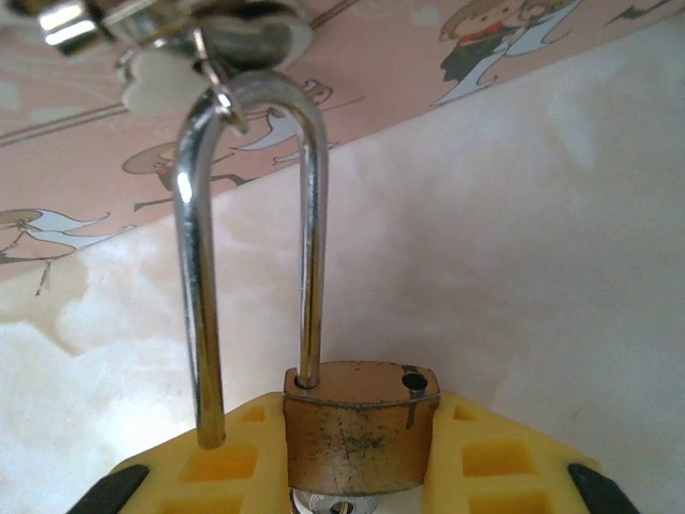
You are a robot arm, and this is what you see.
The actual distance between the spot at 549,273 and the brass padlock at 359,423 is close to 54 mm.
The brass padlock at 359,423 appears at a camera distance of 77 mm.
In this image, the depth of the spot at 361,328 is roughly 101 mm.
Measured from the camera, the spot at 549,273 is 95 mm away.
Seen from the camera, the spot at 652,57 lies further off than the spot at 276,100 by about 33 mm.
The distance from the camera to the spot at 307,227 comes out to 75 mm.
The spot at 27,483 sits 112 mm from the camera.
